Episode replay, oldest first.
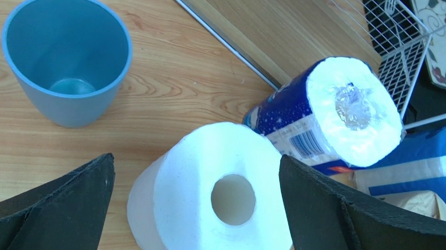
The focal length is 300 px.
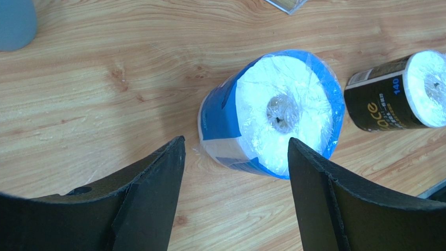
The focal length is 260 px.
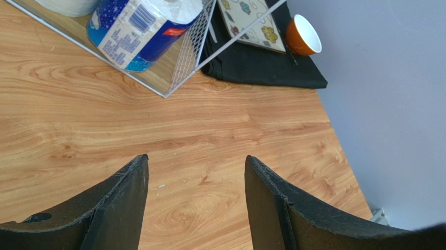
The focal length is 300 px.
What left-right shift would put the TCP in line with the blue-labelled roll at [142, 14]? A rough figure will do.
6 centimetres left.
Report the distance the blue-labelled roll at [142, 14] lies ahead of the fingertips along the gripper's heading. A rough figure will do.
About 22 centimetres.
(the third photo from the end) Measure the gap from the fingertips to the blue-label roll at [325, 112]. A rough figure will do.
About 14 centimetres.
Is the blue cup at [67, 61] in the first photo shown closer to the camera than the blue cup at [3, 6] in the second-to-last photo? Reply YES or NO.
NO.
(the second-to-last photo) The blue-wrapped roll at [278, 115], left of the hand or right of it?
Right.
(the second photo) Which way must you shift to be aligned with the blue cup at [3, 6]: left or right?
Left.
